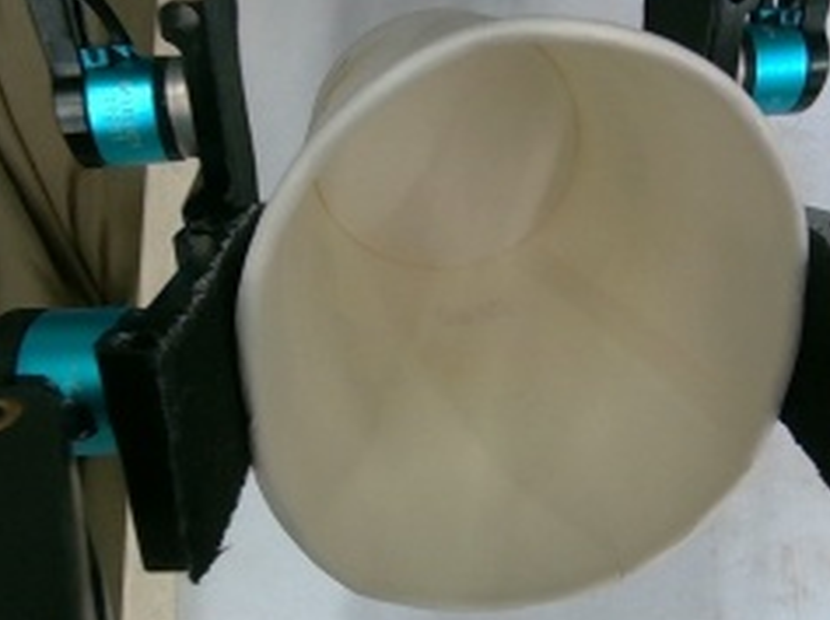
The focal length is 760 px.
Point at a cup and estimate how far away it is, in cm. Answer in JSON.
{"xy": [502, 418], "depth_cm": 12.0}
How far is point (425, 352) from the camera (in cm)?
13.3
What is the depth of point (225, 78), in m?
0.117
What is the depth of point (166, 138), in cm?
11.7
